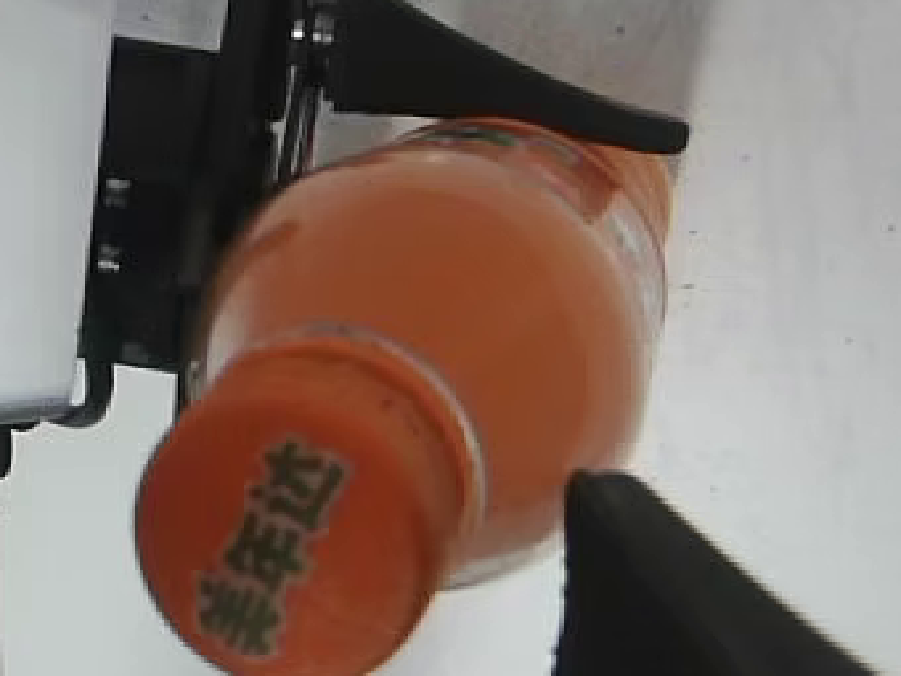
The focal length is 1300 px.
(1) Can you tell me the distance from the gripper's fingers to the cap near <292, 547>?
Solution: 6 millimetres
